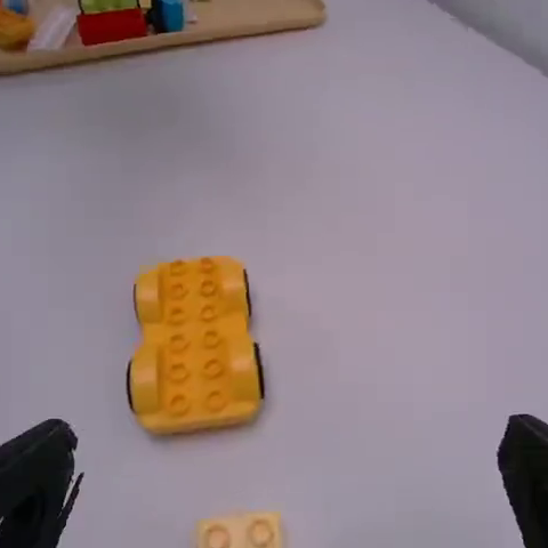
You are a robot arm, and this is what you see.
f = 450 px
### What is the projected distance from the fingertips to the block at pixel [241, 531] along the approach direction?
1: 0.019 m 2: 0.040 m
2

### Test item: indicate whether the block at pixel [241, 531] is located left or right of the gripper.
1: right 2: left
2

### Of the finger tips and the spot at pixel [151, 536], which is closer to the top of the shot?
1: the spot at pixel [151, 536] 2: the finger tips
2

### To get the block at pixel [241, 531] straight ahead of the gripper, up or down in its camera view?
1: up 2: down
2

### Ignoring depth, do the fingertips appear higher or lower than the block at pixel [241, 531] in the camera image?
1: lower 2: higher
2

